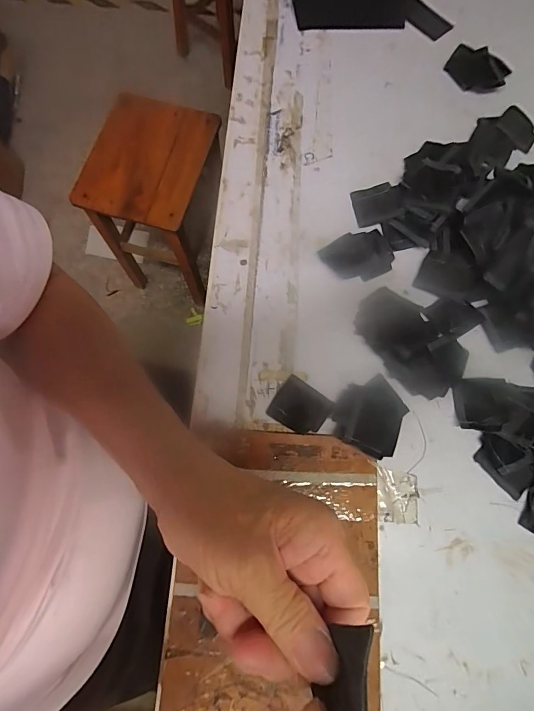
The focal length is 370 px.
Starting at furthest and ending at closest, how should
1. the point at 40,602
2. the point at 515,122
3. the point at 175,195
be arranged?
the point at 175,195 → the point at 515,122 → the point at 40,602

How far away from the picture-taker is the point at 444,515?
13.78 inches

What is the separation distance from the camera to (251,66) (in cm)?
50.3

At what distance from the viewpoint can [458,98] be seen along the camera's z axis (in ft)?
1.579

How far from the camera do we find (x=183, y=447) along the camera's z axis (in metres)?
0.179

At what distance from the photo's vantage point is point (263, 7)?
0.529 m

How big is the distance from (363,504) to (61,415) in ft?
0.896

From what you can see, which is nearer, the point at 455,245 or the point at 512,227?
the point at 512,227

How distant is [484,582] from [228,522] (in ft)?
1.040

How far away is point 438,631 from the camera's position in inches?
12.83

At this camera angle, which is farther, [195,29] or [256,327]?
[195,29]

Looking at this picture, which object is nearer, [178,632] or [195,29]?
[178,632]

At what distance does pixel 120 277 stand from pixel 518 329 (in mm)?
1190

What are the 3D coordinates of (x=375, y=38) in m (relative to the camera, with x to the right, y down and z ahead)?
(0.154, -0.450, 0.521)

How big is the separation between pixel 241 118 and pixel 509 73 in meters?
0.367

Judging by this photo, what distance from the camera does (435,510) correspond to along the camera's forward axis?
1.149 feet

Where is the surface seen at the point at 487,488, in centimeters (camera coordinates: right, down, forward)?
(21.3, 12.9, 35.6)

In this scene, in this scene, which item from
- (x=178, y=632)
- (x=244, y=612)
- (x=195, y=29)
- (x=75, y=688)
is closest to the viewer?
(x=244, y=612)

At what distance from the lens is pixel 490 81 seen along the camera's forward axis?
489 mm

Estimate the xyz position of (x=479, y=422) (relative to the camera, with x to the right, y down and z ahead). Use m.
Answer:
(0.207, 0.065, 0.359)

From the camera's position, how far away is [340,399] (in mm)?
370

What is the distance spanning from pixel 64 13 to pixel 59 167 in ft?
2.283

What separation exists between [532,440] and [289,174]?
389mm
